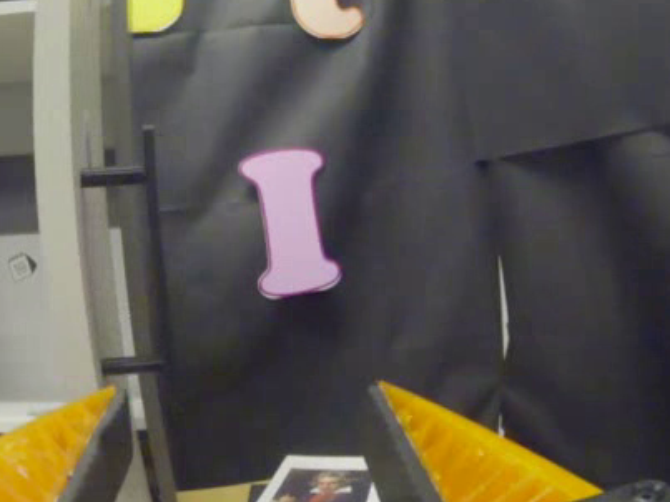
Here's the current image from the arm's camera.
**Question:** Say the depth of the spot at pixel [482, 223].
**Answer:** Close to 114.0 centimeters.

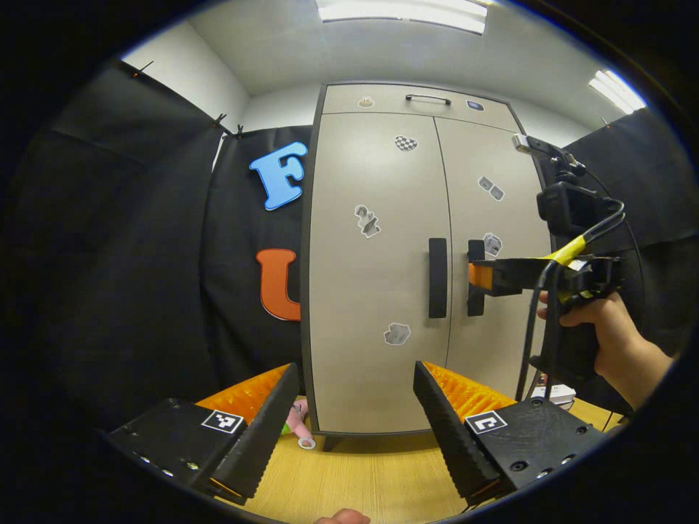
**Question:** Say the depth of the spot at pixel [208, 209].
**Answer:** Close to 85.3 centimeters.

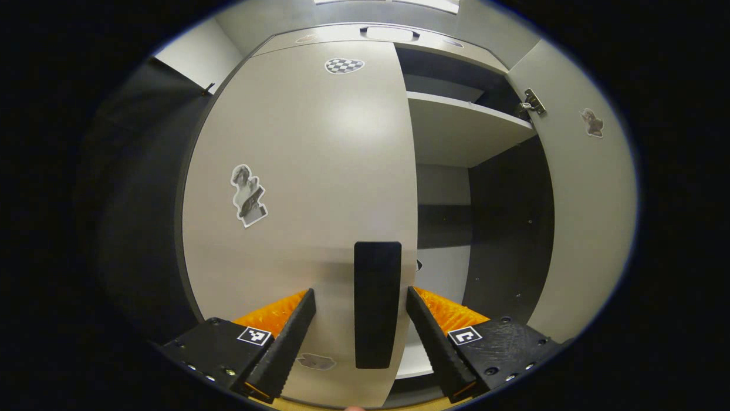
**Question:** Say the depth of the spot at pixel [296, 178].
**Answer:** Close to 14.7 centimeters.

